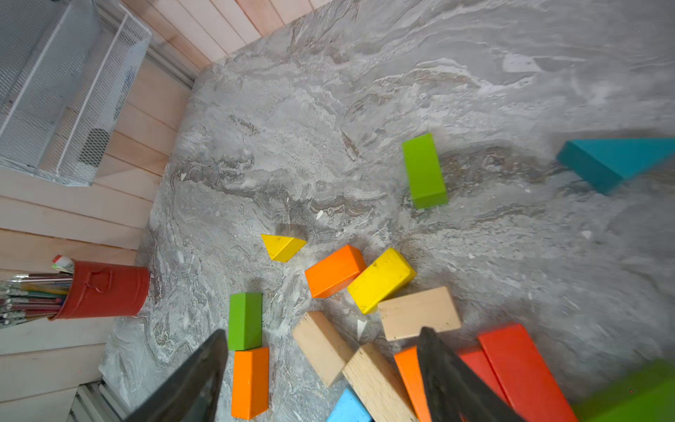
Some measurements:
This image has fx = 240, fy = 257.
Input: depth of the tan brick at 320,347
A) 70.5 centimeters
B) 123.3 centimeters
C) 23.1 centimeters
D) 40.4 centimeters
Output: C)
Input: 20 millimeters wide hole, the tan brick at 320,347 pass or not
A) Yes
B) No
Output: B)
